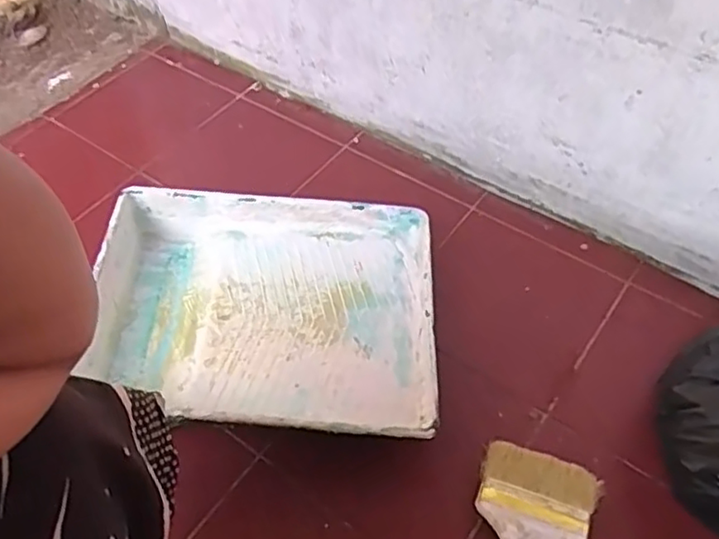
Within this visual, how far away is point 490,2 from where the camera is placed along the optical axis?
2.217ft

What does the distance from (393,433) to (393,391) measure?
5.9 cm

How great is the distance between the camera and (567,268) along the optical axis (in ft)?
2.481

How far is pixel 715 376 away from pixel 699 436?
53mm

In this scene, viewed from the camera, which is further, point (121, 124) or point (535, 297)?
point (121, 124)

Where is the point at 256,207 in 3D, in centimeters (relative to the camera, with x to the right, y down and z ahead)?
(-11.9, -7.2, 75.1)

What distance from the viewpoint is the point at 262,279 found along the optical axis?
73.1 cm

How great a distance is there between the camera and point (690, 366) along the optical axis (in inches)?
22.53

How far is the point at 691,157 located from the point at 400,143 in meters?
0.358

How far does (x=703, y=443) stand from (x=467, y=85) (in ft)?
1.476

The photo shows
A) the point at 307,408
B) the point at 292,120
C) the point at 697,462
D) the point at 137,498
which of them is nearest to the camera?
the point at 137,498

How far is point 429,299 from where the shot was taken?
690 mm

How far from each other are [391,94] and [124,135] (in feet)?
1.429

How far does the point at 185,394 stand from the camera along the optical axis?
0.650 meters

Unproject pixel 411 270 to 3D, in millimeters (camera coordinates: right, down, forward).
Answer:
(58, 1, 734)

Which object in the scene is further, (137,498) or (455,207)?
(455,207)

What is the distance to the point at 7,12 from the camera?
100.8 centimetres

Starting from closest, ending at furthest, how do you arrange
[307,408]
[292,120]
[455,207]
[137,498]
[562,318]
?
[137,498]
[307,408]
[562,318]
[455,207]
[292,120]

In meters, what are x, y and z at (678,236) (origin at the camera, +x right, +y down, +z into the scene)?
(0.348, -0.036, 0.730)

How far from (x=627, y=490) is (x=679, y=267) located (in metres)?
0.272

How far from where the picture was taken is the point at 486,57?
72.6 centimetres

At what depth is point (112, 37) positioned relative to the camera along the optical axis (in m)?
1.055

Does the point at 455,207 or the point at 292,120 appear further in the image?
the point at 292,120
